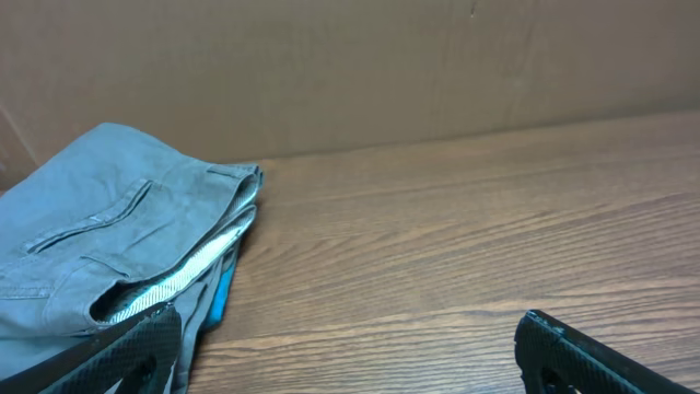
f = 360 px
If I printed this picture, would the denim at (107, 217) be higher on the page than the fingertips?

yes

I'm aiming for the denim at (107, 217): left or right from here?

left

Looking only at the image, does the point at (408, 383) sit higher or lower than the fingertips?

lower

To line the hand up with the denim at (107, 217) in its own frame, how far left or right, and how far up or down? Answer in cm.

24 centimeters left, 10 centimeters down

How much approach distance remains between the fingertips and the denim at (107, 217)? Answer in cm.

about 23 centimeters

